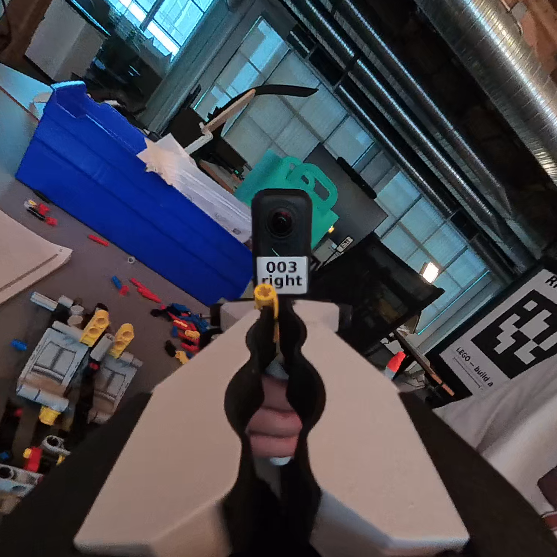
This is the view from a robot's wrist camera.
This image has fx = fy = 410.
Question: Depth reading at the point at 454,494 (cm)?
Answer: 6.6 centimetres

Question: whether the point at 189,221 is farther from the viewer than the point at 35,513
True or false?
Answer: True

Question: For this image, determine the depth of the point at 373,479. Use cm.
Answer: 6.9 centimetres

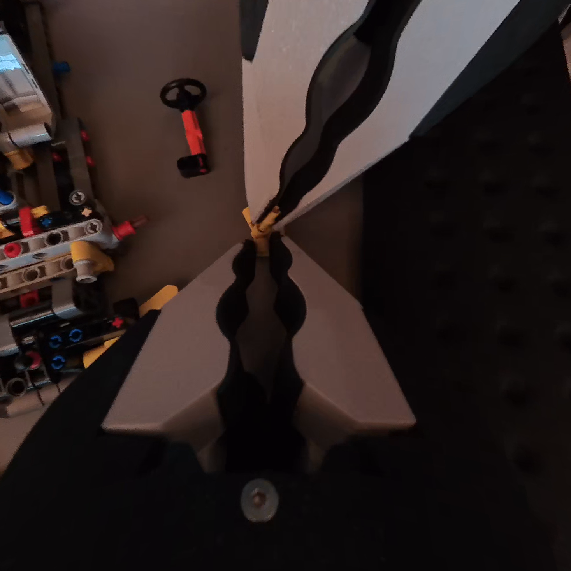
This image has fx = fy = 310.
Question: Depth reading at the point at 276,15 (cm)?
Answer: 8.0 centimetres

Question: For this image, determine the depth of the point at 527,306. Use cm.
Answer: 13.2 centimetres

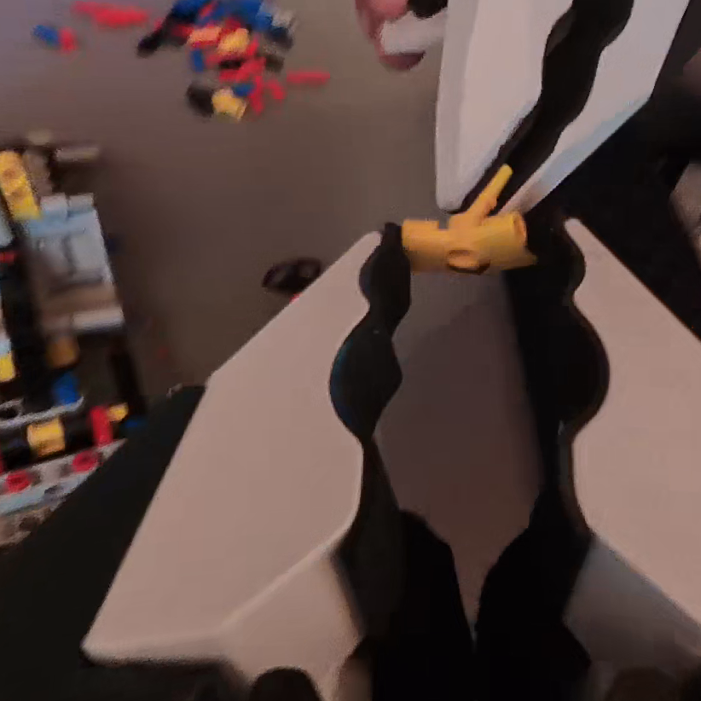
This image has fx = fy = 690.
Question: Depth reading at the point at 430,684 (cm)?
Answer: 20.3 centimetres

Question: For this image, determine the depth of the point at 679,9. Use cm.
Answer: 16.0 centimetres

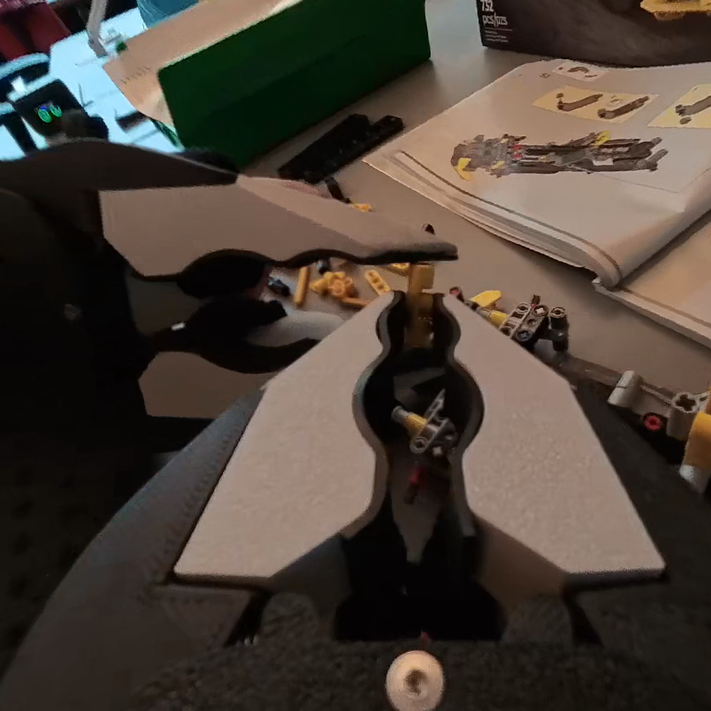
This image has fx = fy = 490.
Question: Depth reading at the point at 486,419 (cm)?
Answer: 8.6 centimetres

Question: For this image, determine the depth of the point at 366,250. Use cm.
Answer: 13.7 centimetres

